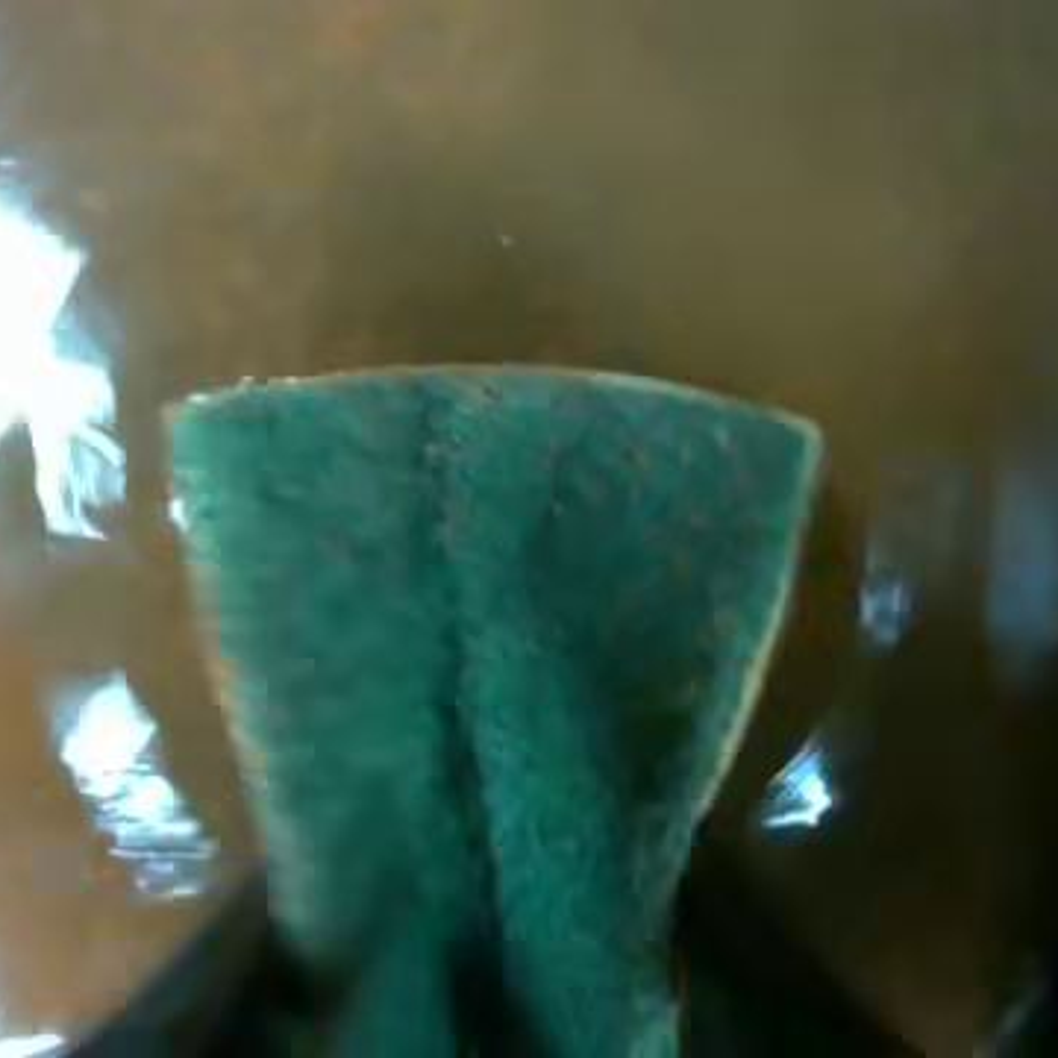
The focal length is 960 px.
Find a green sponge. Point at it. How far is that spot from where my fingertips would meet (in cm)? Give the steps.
Where the fingertips would meet: pixel (496, 870), depth ≈ 9.5 cm
Green sponge: pixel (489, 648), depth ≈ 8.7 cm
Forward = object depth − fingertip depth = 8.7 − 9.5 = -0.8 cm
Right of the fingertips ≈ -0.1 cm
Down from the fingertips ≈ -2.3 cm
Straight-line distance = √(forward² + right² + down²) = √((-0.8)² + (-0.1)² + (-2.3)²) = 2.4 cm
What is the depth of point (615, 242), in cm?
9.7
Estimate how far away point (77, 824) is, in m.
0.097
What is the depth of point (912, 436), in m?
0.101
